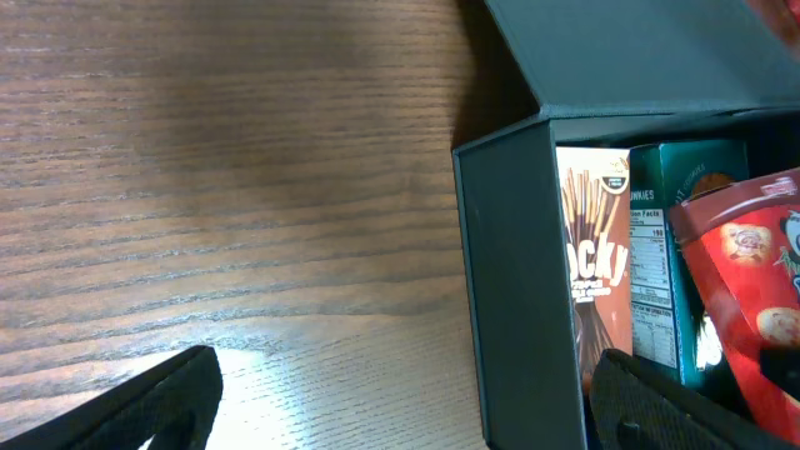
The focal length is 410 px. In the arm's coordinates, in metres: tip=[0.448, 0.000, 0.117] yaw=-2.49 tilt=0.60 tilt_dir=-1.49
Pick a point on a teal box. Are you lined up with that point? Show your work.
Teal box: at (679, 169)
Going straight down, the gripper lands at: (317, 296)
Offset right in the picture ≈ 0.203 m
Offset up in the picture ≈ 0.074 m
Picture right, in the arm's axes = (cos(yaw), sin(yaw)) = (cos(-2.49), sin(-2.49)) = (-0.795, -0.606)
Picture up, in the arm's axes = (-sin(yaw), cos(yaw)) = (0.606, -0.795)
Move = offset right × picture right + offset up × picture up = 0.203 × (-0.795, -0.606) + 0.074 × (0.606, -0.795) = (-0.117, -0.182) m
Goal = tip + move = (0.448, 0.000) + (-0.117, -0.182) = (0.331, -0.182) m
Length of the move = √((-0.117)² + (-0.182)²) = 0.216 m
Lined up (within 0.02 m)? 0.216 ≥ 0.02, so no
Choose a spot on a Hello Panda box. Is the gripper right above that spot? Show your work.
Hello Panda box: at (738, 225)
Going straight down, the gripper lands at: (317, 296)
Offset right in the picture ≈ 0.204 m
Offset up in the picture ≈ 0.040 m
Picture right, in the arm's axes = (cos(yaw), sin(yaw)) = (cos(-2.49), sin(-2.49)) = (-0.795, -0.606)
Picture up, in the arm's axes = (-sin(yaw), cos(yaw)) = (0.606, -0.795)
Move = offset right × picture right + offset up × picture up = 0.204 × (-0.795, -0.606) + 0.040 × (0.606, -0.795) = (-0.138, -0.155) m
Goal = tip + move = (0.448, 0.000) + (-0.138, -0.155) = (0.310, -0.155) m
Length of the move = √((-0.138)² + (-0.155)²) = 0.208 m
Lined up (within 0.02 m)? 0.208 ≥ 0.02, so no
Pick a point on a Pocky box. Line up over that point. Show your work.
Pocky box: at (593, 168)
Going straight down, the gripper lands at: (317, 296)
Offset right in the picture ≈ 0.150 m
Offset up in the picture ≈ 0.073 m
Picture right, in the arm's axes = (cos(yaw), sin(yaw)) = (cos(-2.49), sin(-2.49)) = (-0.795, -0.606)
Picture up, in the arm's axes = (-sin(yaw), cos(yaw)) = (0.606, -0.795)
Move = offset right × picture right + offset up × picture up = 0.150 × (-0.795, -0.606) + 0.073 × (0.606, -0.795) = (-0.075, -0.149) m
Goal = tip + move = (0.448, 0.000) + (-0.075, -0.149) = (0.373, -0.149) m
Length of the move = √((-0.075)² + (-0.149)²) = 0.167 m
Already lined up (within 0.02 m)? 0.167 ≥ 0.02, so no
